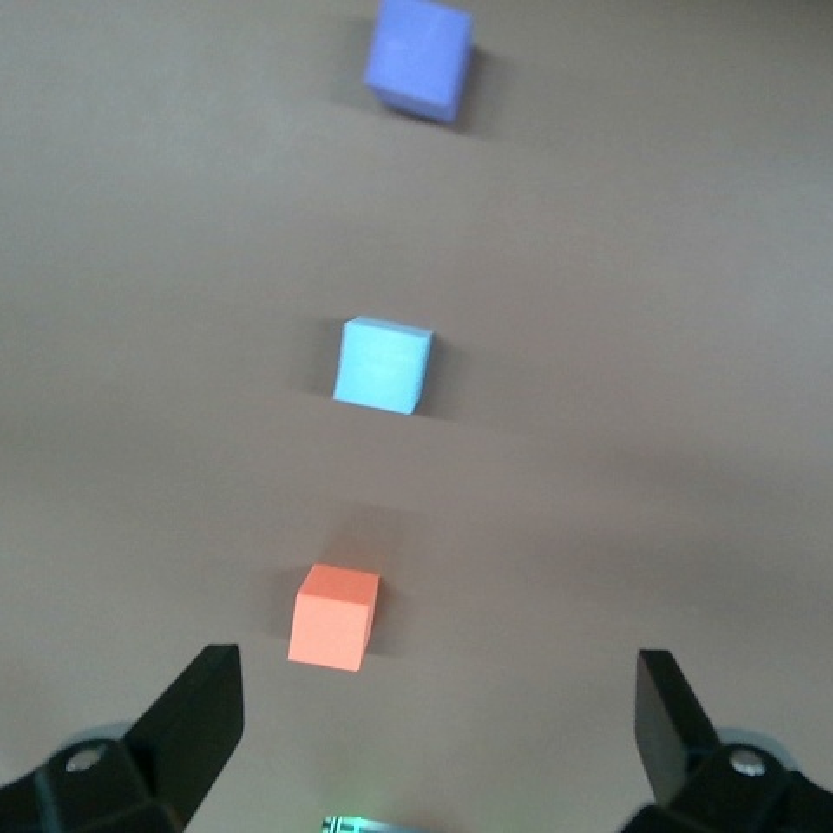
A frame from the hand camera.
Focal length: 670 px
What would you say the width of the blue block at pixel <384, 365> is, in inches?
Looks like 2.6 in.
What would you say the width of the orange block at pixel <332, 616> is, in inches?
Looks like 2.6 in.
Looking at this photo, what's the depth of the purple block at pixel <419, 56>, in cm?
45.5 cm.
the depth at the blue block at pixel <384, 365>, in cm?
I'd say 50.5 cm.
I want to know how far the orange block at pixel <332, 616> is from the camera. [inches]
That's 21.9 in.
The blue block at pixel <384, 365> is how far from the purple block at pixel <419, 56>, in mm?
Estimated: 215 mm.
